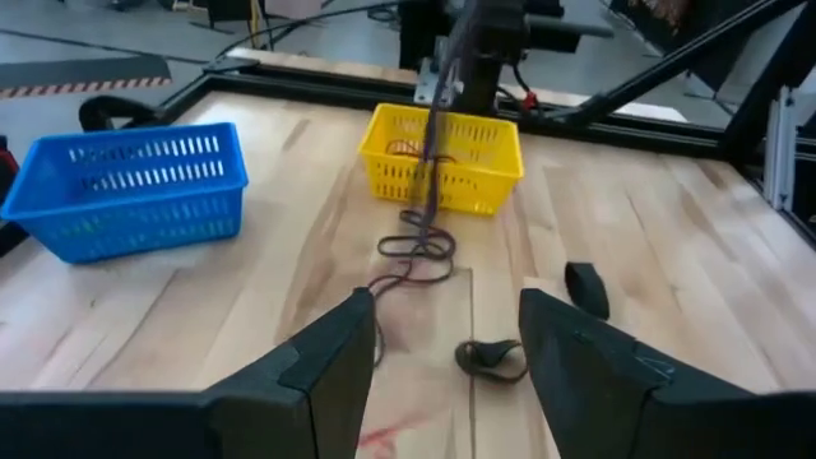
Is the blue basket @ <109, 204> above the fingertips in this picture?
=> yes
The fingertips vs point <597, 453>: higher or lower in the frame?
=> higher
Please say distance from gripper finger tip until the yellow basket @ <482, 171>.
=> 27.7 centimetres
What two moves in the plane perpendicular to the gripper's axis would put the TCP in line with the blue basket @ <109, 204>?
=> 21.9 centimetres left; 2.2 centimetres down
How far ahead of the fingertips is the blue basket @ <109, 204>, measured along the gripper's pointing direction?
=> 17.4 centimetres
